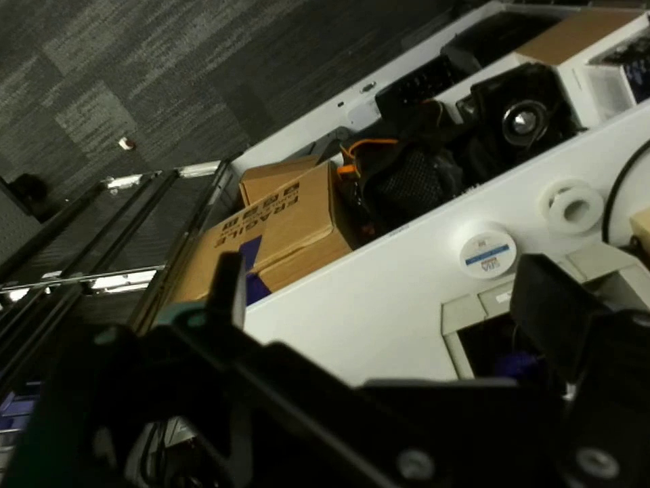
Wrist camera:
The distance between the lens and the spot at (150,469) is 0.662 metres.
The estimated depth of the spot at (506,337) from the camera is 0.555 metres.
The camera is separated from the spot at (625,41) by 0.675 metres.
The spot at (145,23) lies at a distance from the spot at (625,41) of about 1.254 metres.
